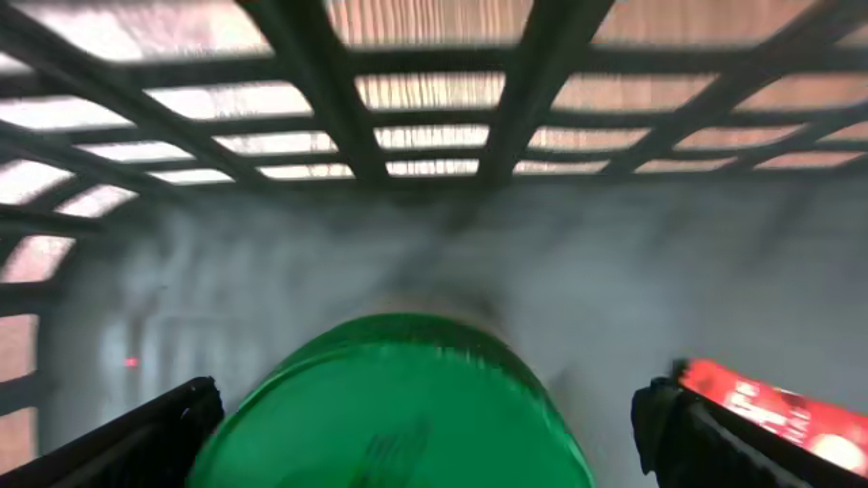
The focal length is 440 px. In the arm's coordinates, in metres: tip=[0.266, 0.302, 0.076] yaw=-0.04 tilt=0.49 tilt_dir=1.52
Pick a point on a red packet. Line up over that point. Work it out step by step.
Red packet: at (773, 405)
Where the gripper would land: (430, 400)
Error right in the image ~ 0.108 m
Error up in the image ~ -0.015 m
Image right, in the arm's axes = (cos(yaw), sin(yaw)) = (cos(-0.04), sin(-0.04)) = (0.999, -0.040)
Image up, in the arm's axes = (-sin(yaw), cos(yaw)) = (0.040, 0.999)
Move = error right * image right + error up * image up = 0.108 * (0.999, -0.040) + (-0.015) * (0.040, 0.999) = (0.107, -0.019) m
Target = tip + move = (0.266, 0.302) + (0.107, -0.019) = (0.373, 0.283) m
Length of the move = sqrt(0.107**2 + (-0.019)**2) = 0.109 m
Lined up before moving (within 0.02 m)? 0.109 >= 0.02, so no
